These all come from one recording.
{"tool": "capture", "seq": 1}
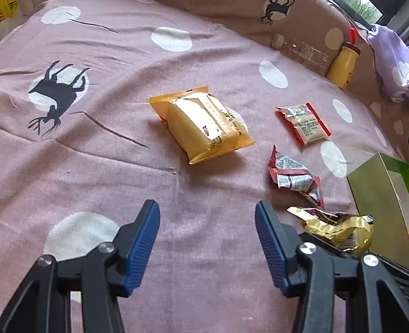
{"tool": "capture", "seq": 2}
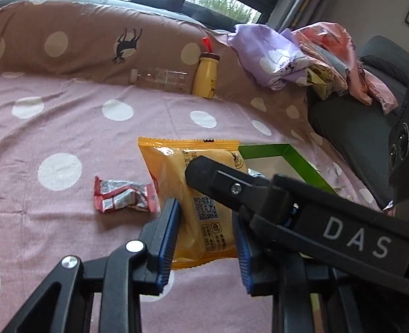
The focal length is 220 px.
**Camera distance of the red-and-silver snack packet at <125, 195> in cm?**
25.7 cm

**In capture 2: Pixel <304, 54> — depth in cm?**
69.2 cm

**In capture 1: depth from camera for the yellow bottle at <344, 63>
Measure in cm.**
47.6 cm

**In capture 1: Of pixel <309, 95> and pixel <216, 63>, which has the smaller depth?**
pixel <216, 63>

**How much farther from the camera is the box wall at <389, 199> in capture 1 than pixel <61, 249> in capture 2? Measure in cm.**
3.0 cm

